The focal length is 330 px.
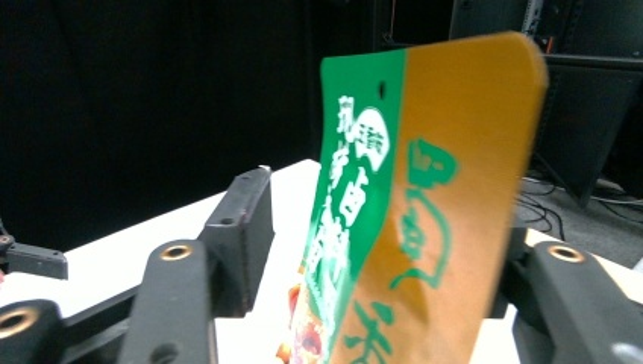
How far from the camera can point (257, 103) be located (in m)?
1.232

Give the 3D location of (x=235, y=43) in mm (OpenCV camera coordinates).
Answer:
(-287, -467, 1108)

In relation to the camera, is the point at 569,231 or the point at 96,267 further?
the point at 569,231

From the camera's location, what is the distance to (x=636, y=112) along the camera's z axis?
4.878 feet

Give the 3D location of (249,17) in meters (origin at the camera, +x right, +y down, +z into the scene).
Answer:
(-0.240, -0.552, 1.102)

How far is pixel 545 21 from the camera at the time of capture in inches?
61.76

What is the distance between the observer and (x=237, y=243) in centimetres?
8.0

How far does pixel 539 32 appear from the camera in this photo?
160.0 centimetres

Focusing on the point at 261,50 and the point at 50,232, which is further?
the point at 261,50

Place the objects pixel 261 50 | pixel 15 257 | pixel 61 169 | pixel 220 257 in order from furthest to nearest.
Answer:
pixel 261 50
pixel 61 169
pixel 15 257
pixel 220 257

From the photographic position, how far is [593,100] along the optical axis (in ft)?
4.339

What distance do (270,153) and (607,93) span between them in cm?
132.1

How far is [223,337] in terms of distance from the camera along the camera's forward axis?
0.956 feet

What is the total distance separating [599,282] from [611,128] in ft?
5.172

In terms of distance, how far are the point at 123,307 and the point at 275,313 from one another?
25.7cm

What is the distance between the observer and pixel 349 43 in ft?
4.541

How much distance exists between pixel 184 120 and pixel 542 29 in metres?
1.690

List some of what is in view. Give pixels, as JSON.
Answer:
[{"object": "pouch", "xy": [393, 220]}]
